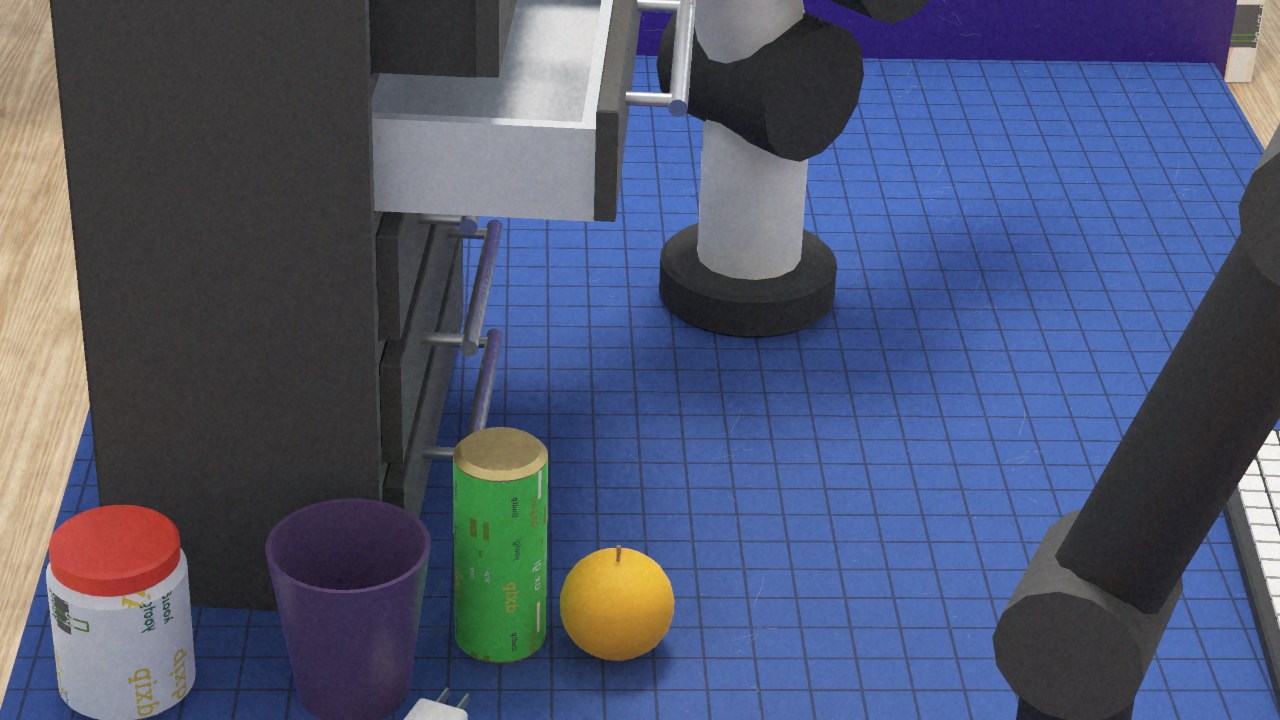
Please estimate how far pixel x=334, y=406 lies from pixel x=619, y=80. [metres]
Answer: That's roughly 0.24 m.
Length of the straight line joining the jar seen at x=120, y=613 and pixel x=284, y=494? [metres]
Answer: Looks like 0.13 m.
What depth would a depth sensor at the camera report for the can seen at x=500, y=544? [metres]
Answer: The camera is 1.37 m from the can seen at x=500, y=544.
